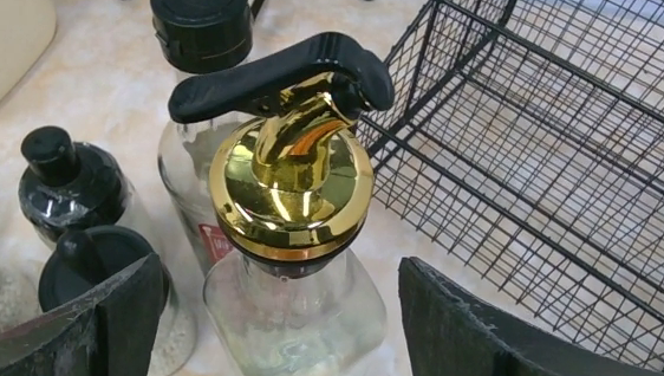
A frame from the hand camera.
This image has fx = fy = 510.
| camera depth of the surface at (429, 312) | 12.1 centimeters |
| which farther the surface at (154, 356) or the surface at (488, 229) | The surface at (488, 229) |
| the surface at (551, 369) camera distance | 7.5 centimeters |
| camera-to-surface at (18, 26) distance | 43.1 centimeters |
